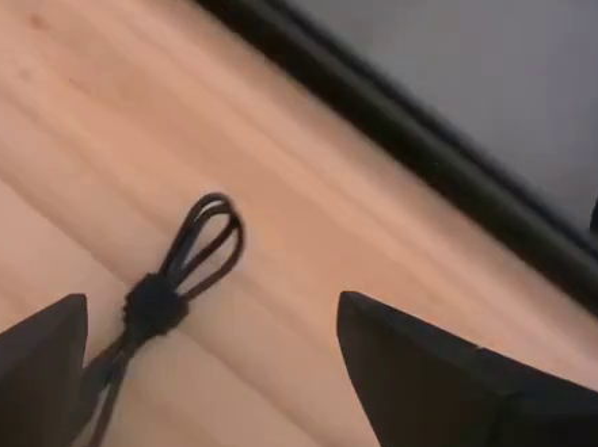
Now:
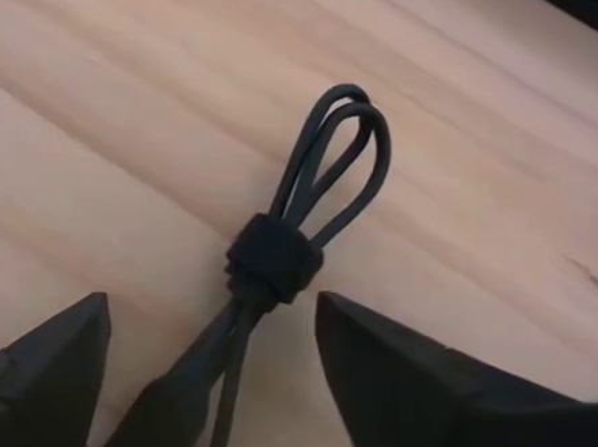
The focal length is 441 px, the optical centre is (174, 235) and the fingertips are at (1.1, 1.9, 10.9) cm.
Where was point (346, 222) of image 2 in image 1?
[210, 284]
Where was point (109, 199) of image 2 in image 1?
[47, 250]
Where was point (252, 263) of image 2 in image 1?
[142, 308]
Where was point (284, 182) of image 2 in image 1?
[170, 253]
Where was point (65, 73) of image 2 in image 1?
[25, 155]
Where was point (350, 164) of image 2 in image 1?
[219, 245]
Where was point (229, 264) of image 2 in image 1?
[126, 305]
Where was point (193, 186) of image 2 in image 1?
[107, 246]
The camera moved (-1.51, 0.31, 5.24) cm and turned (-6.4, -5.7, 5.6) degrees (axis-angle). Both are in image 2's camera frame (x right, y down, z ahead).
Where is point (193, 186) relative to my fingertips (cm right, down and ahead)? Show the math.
In image 1: (107, 246)
Lens distortion: small
Corrected for the turn = (107, 246) rotated by (6.4, 5.7, -5.6) degrees = (150, 201)
Disparity in x = 150 - 193 = -43 px
Pixels from centre = 150 - 174 = -24 px
Depth = (focal length × move right - pixels from centre × move ahead) / disparity = (441 × (-1.51) - (-24) × 5.24) / (-43) = (-665.91 - (-125.76)) / (-43) = -540.15 / (-43) = 12.6 cm
Right of the camera = (x - centre x) × depth / focal length = (193 - 174) × 12.6 / 441 = 0.5 cm
Down from the camera = (y - centre y) × depth / focal length = (186 - 235) × 12.6 / 441 = -1.4 cm
Offset = (right, down, depth) - fingertips = (0.5, -1.4, 12.6) - (1.1, 1.9, 10.9) = (-0.6, -3.3, 1.7) cm
Between the fingers? no
